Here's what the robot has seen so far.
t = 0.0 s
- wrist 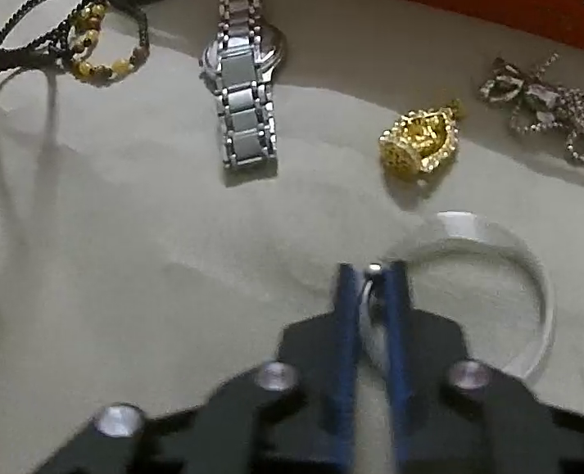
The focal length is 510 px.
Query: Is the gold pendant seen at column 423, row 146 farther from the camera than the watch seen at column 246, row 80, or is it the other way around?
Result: watch
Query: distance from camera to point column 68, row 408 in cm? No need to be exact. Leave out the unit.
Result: 13
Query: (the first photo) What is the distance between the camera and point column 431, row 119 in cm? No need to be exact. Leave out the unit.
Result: 14
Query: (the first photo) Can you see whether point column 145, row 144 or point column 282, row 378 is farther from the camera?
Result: point column 145, row 144
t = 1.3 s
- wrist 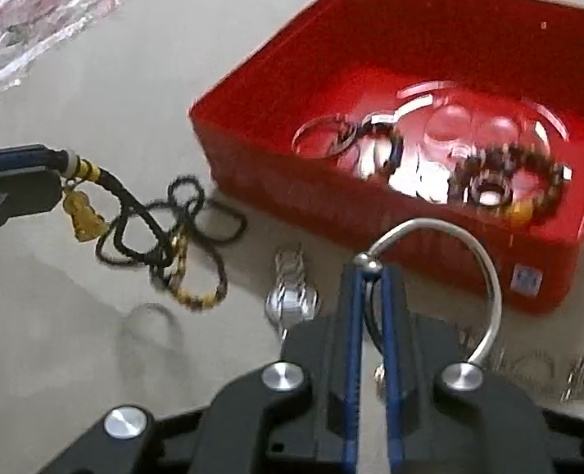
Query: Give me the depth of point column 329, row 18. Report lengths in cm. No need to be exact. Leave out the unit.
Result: 40
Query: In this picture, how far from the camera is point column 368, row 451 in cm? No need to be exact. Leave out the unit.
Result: 23
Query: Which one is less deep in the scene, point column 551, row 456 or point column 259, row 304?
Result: point column 551, row 456
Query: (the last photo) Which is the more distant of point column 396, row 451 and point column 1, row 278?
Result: point column 1, row 278
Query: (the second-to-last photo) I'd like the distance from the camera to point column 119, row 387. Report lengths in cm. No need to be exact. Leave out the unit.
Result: 13
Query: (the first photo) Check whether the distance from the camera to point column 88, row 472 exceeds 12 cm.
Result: No.
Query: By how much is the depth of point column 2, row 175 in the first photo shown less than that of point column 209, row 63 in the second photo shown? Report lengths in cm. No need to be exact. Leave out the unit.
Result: 29
